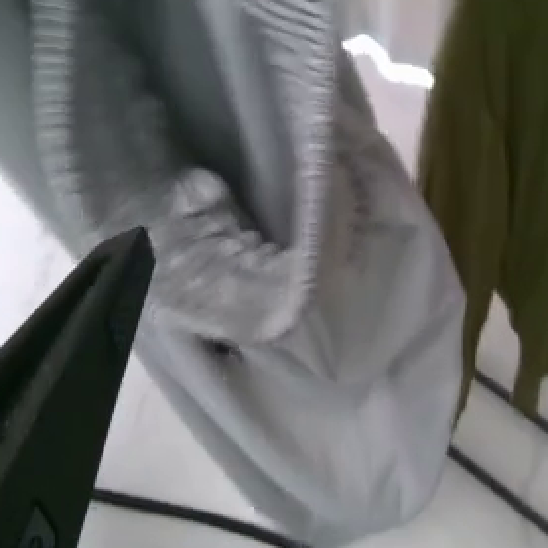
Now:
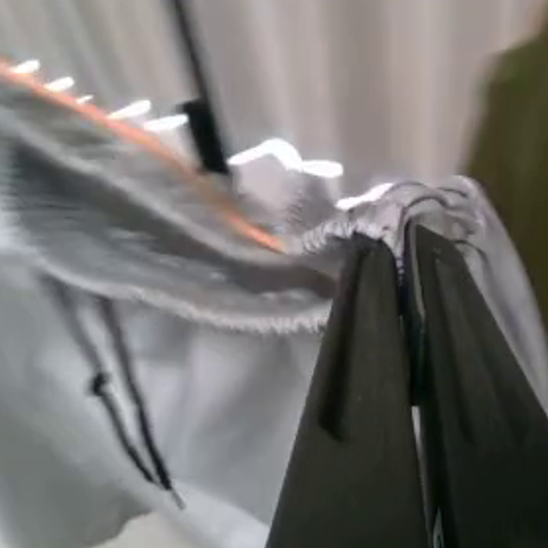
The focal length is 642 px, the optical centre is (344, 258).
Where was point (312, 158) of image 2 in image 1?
[402, 62]
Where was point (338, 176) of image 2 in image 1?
[431, 85]
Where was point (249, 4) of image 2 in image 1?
out of view
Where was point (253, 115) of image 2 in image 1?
[349, 7]
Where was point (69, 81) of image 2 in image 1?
out of view
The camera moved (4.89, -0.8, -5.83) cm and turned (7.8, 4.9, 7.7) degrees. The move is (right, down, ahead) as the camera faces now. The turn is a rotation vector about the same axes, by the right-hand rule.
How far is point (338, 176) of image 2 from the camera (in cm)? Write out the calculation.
Same point in image 1: (431, 85)
Lens distortion: small
With the camera's turn undone = (431, 85) rotated by (-7.8, -4.9, -7.7) degrees = (357, 171)
Disparity in x = 357 − 338 = 19 px
Pixels from centre = 357 − 344 = 13 px
Depth = (focal length × move right − pixels from centre × move ahead) / disparity = (642 × 4.89 − 13 × (-5.83)) / 19 = (3139.38 − (-75.79)) / 19 = 3215.17 / 19 = 169.2 cm
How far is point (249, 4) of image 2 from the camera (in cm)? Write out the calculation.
Same point in image 1: out of view, so can't triangulate
Depth ≈ 149.8 cm
